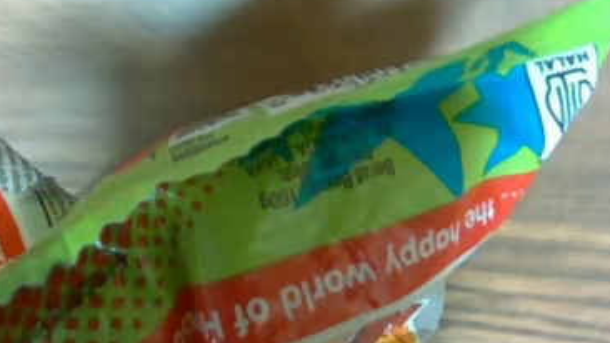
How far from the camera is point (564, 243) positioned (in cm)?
15.3

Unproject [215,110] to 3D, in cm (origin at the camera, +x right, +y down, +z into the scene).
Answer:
(-2.3, -1.5, 13.5)

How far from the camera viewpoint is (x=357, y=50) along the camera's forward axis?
129 mm

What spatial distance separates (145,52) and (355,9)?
51 mm

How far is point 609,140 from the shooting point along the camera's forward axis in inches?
5.49

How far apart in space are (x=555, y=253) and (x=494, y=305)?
0.075 feet

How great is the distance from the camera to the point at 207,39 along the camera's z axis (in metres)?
0.127

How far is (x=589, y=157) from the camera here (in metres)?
0.141

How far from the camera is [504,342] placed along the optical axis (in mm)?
168

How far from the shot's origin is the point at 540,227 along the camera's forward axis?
0.493 ft

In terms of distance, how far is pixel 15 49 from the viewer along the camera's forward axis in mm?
128

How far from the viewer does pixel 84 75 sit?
0.131 metres

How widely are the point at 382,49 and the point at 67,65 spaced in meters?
0.077

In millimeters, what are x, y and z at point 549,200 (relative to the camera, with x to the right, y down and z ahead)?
(64, 8, 147)

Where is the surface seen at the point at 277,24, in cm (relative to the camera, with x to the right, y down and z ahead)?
(-0.7, -3.5, 12.6)

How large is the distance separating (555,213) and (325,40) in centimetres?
7.8
